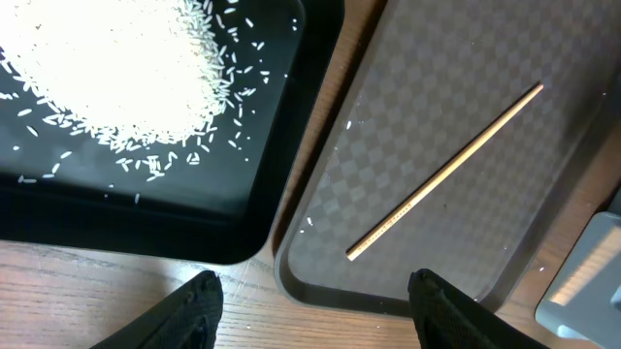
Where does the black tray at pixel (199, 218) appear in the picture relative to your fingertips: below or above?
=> above
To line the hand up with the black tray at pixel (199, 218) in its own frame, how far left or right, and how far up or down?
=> 8.2 centimeters left; 5.8 centimeters down
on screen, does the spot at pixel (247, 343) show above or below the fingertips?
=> below
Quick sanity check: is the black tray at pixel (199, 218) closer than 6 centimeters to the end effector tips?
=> nope
